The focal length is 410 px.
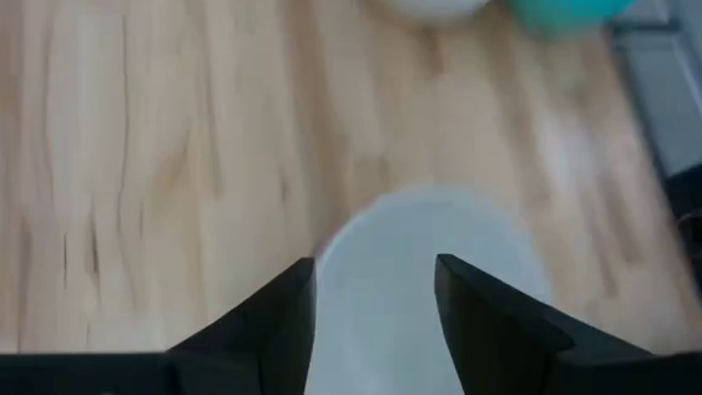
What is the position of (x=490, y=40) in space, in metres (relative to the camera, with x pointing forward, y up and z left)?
(0.464, 0.178, -0.158)

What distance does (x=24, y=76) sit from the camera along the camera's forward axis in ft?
1.076

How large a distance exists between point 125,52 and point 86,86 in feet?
0.150

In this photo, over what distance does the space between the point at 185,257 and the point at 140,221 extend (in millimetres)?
47

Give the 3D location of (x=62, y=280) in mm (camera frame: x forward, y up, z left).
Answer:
(295, -64, 219)

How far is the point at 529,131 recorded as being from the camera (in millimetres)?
442

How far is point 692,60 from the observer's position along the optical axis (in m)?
1.831

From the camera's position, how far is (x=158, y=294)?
0.310 meters

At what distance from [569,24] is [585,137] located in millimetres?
124

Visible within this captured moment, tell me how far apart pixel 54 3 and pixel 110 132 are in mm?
136

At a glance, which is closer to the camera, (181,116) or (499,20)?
(181,116)

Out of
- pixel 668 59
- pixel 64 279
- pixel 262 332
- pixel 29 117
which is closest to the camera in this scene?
pixel 262 332

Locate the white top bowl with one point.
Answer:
(425, 292)

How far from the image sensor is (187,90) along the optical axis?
36.1 centimetres

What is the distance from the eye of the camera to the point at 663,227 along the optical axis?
0.452m

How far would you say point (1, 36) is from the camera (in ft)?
1.091

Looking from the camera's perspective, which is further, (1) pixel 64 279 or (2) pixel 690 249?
(2) pixel 690 249

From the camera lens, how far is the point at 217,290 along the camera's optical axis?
0.321 meters
